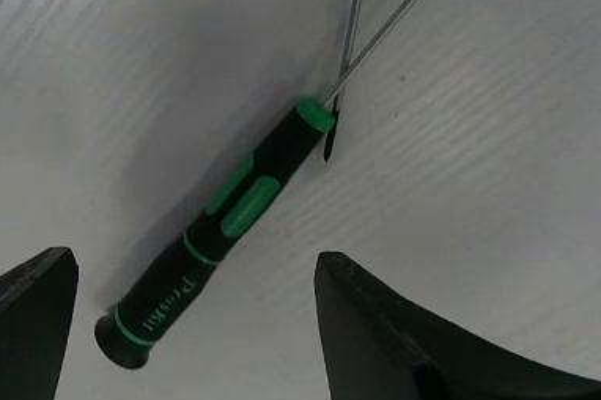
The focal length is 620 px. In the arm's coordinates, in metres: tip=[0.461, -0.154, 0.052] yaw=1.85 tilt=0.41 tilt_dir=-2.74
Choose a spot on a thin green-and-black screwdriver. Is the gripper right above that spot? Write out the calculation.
Thin green-and-black screwdriver: pixel (176, 277)
Going straight down, the gripper lands at: (199, 235)
Error right in the image ~ -0.006 m
Error up in the image ~ -0.013 m
Image right, in the arm's axes = (cos(yaw), sin(yaw)) = (cos(1.85), sin(1.85)) = (-0.276, 0.961)
Image up, in the arm's axes = (-sin(yaw), cos(yaw)) = (-0.961, -0.276)
Move = error right * image right + error up * image up = -0.006 * (-0.276, 0.961) + (-0.013) * (-0.961, -0.276) = (0.014, -0.002) m
Target = tip + move = (0.461, -0.154) + (0.014, -0.002) = (0.475, -0.156) m
Length of the move = sqrt(0.014**2 + (-0.002)**2) = 0.014 m
Lined up (within 0.02 m)? 0.014 < 0.02, so yes
